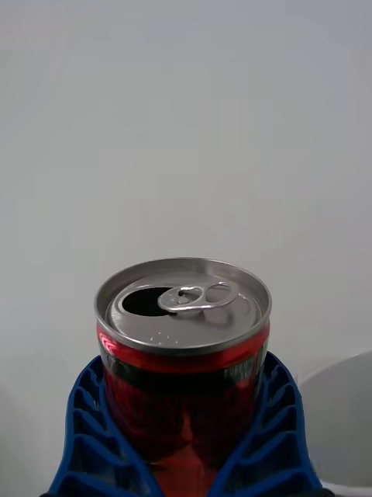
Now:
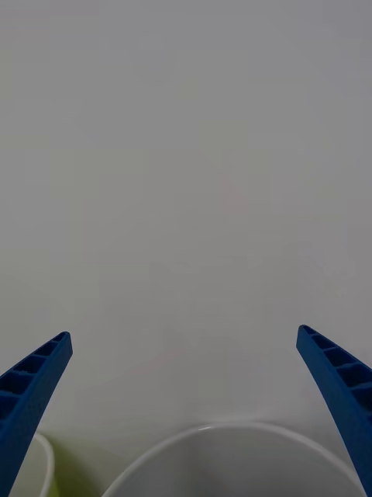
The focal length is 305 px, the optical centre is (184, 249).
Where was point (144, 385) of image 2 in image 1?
[290, 334]
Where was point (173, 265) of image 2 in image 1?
[295, 240]
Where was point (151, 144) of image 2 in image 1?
[264, 170]
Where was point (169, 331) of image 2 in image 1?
[301, 287]
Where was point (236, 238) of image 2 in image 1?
[334, 211]
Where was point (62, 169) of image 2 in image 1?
[211, 199]
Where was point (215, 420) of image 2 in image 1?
[352, 353]
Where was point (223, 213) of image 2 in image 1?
[321, 198]
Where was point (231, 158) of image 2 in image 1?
[318, 164]
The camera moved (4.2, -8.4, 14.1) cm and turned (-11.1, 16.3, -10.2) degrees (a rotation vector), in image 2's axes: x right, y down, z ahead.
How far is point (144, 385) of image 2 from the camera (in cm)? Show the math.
Same point in image 1: (290, 334)
Lens distortion: small
Corrected for the turn = (290, 334) rotated by (11.1, -16.3, 10.2) degrees = (187, 279)
Shift in y = 279 - 385 = -106 px
Pixels from centre = 279 - 249 = 30 px
Depth = (focal length * move down - pixels from centre * move ahead) / shift = (305 * (-8.4) - 30 * 14.1) / (-106) = (-2562 - 423) / (-106) = -2985 / (-106) = 28.2 cm
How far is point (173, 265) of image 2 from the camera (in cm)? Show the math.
Same point in image 1: (295, 240)
Lens distortion: small
Corrected for the turn = (295, 240) rotated by (11.1, -16.3, 10.2) degrees = (210, 194)
Shift in y = 194 - 265 = -71 px
Pixels from centre = 194 - 249 = -55 px
Depth = (focal length * move down - pixels from centre * move ahead) / shift = (305 * (-8.4) - (-55) * 14.1) / (-71) = (-2562 - (-775.5)) / (-71) = -1786.5 / (-71) = 25.2 cm
